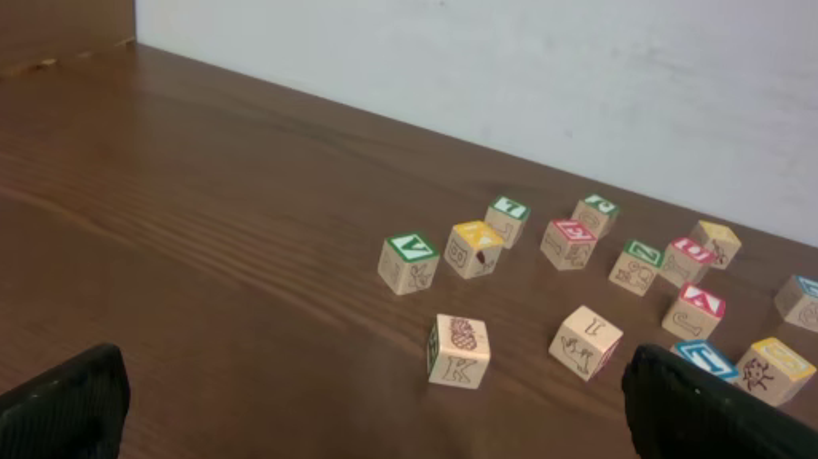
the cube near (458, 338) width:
3.6 cm
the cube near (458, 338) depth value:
30.0 cm
